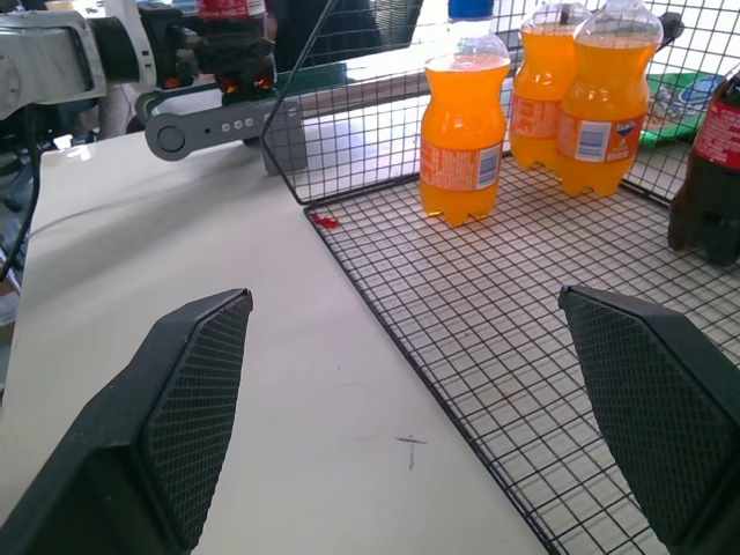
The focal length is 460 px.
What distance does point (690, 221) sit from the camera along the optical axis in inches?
11.51

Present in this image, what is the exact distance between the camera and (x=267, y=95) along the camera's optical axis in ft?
1.440

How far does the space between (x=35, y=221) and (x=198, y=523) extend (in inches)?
18.12

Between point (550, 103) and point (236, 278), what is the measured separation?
11.69 inches

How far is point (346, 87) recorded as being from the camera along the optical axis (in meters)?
0.459

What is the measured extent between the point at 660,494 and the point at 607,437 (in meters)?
0.015

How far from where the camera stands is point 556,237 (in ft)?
1.133

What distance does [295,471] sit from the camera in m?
0.213

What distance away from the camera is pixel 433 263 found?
33.4 cm

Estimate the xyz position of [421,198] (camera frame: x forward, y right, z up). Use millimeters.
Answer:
(376, 46, 63)

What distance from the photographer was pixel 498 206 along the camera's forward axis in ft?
1.274

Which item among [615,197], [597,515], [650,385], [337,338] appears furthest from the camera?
[615,197]

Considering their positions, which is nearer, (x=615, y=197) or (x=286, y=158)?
(x=615, y=197)

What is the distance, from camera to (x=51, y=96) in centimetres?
33.2

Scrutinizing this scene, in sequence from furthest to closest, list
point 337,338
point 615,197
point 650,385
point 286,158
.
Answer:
1. point 286,158
2. point 615,197
3. point 337,338
4. point 650,385

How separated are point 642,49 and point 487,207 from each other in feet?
0.491

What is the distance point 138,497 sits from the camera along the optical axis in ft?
0.193

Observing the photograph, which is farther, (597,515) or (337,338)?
(337,338)

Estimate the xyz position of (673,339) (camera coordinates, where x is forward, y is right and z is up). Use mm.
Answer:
(70, 48, -10)

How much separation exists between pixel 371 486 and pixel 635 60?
1.093 feet

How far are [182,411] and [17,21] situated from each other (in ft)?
1.249

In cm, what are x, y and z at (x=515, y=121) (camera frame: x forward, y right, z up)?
(42.1, 13.8, 14.2)

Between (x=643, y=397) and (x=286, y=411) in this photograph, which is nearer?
(x=643, y=397)
